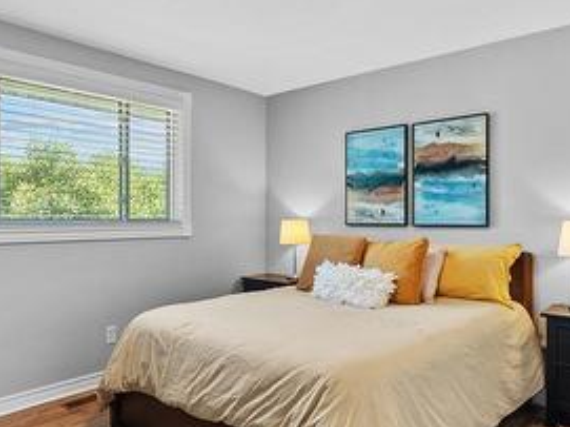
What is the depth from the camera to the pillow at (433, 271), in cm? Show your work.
Edges: (438, 246), (425, 303)
Physical span parallel to the image plane ~ 37.6 cm
Apparent span = sqrt((438 - 425)**2 + (303 - 246)**2) = 58 px
Focal length ~ 490 px
Depth = focal length * physical span / apparent span = 490 * 37.6 / 58 = 317.7 cm
